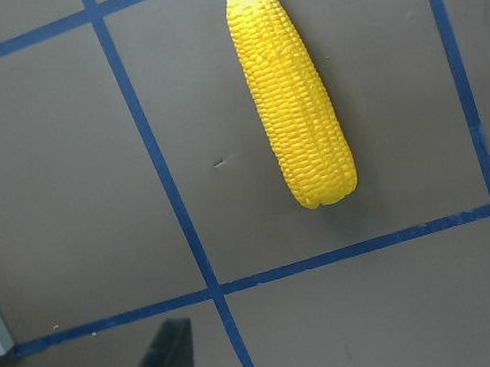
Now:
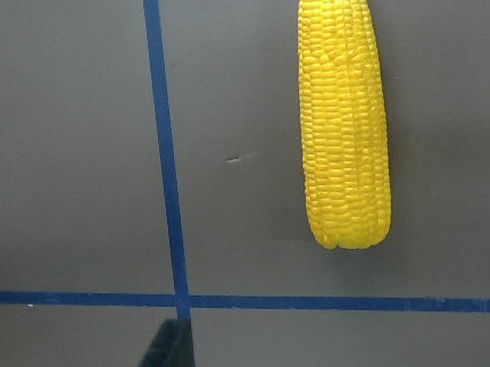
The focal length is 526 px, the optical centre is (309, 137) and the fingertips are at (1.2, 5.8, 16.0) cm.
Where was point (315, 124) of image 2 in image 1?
[269, 113]
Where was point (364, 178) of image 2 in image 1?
[321, 144]
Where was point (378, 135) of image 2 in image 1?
[322, 107]
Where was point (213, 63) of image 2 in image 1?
[176, 90]
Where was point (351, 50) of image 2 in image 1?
[278, 46]
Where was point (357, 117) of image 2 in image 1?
[299, 97]
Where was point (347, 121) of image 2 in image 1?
[292, 102]
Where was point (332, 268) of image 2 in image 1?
[327, 227]
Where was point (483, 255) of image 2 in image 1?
[445, 177]
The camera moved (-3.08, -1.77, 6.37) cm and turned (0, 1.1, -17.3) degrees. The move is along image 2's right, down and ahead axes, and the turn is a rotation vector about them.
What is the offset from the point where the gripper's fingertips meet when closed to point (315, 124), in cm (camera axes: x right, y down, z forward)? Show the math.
In image 1: (269, 113)
Lens distortion: small
Without the rotation = (269, 113) rotated by (0, -1.1, 17.3) degrees = (268, 101)
Shift in x = 268 − 315 = -47 px
Pixels from centre = 268 − 309 = -41 px
Depth = (focal length × move right − pixels from centre × move ahead) ÷ shift = (526 × (-3.08) − (-41) × 6.37) ÷ (-47) = (-1620.08 − (-261.17)) ÷ (-47) = -1358.91 ÷ (-47) = 28.9 cm
Right of the camera = (x − centre x) × depth ÷ focal length = (315 − 309) × 28.9 ÷ 526 = 0.3 cm
Down from the camera = (y − centre y) × depth ÷ focal length = (124 − 137) × 28.9 ÷ 526 = -0.7 cm
Offset = (right, down, depth) − fingertips = (0.3, -0.7, 28.9) − (1.2, 5.8, 16.0) = (-0.9, -6.5, 12.9) cm
Between the fingers? no
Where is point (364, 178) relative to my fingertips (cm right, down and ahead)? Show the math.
In image 1: (321, 144)
Lens distortion: small
Without the rotation = (321, 144) rotated by (0, -1.1, 17.3) degrees = (308, 146)
Shift in x = 308 − 364 = -56 px
Pixels from centre = 308 − 309 = -1 px
Depth = (focal length × move right − pixels from centre × move ahead) ÷ shift = (526 × (-3.08) − (-1) × 6.37) ÷ (-56) = (-1620.08 − (-6.37)) ÷ (-56) = -1613.71 ÷ (-56) = 28.8 cm
Right of the camera = (x − centre x) × depth ÷ focal length = (364 − 309) × 28.8 ÷ 526 = 3.0 cm
Down from the camera = (y − centre y) × depth ÷ focal length = (178 − 137) × 28.8 ÷ 526 = 2.2 cm
Offset = (right, down, depth) − fingertips = (3.0, 2.2, 28.8) − (1.2, 5.8, 16.0) = (1.8, -3.6, 12.8) cm
Between the fingers? no
